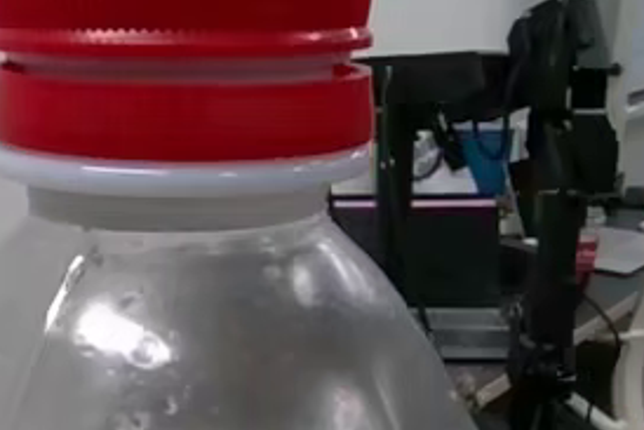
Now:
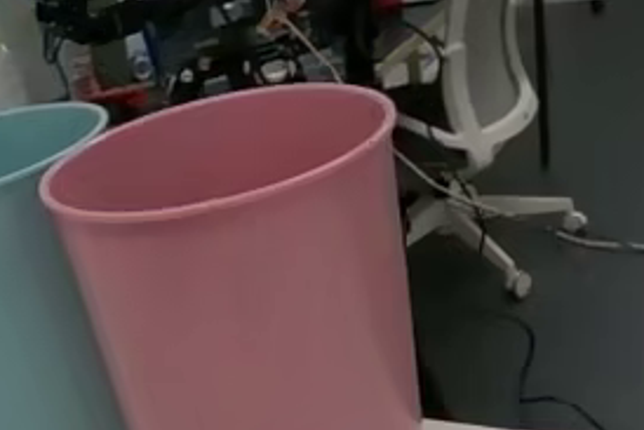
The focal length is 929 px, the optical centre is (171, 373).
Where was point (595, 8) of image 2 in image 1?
out of view
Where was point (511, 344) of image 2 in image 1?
out of view
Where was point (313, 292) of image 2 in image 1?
out of view
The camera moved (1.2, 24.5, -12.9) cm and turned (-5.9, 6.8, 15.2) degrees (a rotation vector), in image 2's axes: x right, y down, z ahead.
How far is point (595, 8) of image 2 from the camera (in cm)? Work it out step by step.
In image 1: out of view, so can't triangulate
Depth ~ 454.9 cm
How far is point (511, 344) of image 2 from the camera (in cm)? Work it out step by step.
In image 1: out of view, so can't triangulate
Depth ~ 214.2 cm
